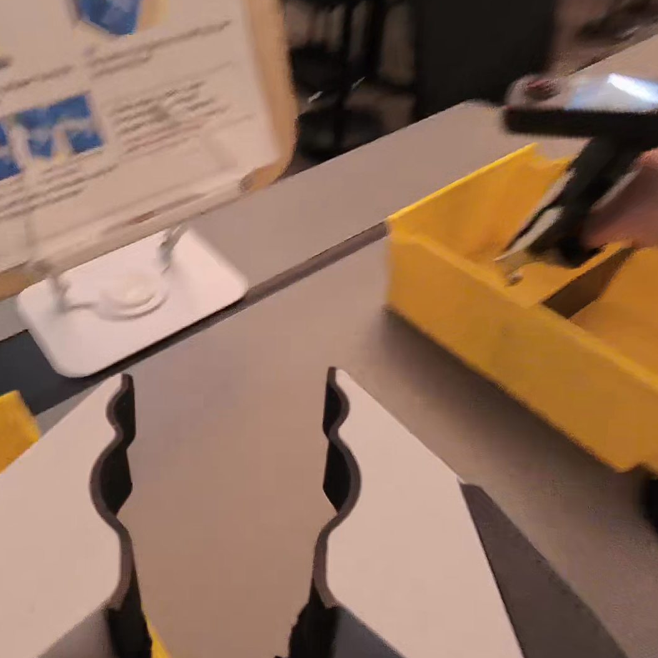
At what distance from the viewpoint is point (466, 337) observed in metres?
0.505

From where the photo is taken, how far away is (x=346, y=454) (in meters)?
0.099

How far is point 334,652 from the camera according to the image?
0.066m

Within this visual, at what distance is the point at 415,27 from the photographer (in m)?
1.005

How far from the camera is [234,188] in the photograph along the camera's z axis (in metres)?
0.456

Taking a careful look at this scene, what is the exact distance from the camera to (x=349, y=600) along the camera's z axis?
2.63 inches

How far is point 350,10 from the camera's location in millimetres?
2072

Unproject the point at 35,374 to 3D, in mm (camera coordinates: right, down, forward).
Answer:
(-295, 46, 460)

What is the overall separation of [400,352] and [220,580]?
0.287m

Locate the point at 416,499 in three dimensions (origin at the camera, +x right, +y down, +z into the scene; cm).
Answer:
(1.5, 3.1, 8.9)

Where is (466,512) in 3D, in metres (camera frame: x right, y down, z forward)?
(0.023, 0.032, 0.087)

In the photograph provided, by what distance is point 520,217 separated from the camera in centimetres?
65.0

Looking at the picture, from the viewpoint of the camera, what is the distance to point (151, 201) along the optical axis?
16.49 inches
